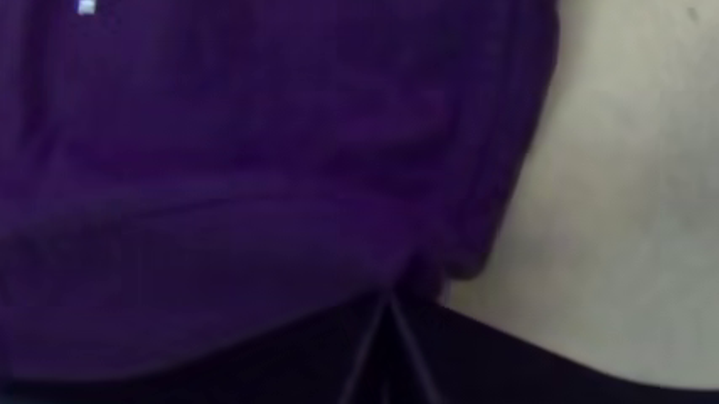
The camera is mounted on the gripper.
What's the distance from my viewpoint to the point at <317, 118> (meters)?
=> That's 0.151 m.
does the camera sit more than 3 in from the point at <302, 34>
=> Yes
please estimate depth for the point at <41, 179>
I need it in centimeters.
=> That's 18.4 cm.
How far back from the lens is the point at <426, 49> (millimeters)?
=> It's 142 mm away.
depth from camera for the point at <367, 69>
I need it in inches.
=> 5.8 in, roughly.
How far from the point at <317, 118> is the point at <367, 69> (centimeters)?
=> It comes to 1.9 cm.
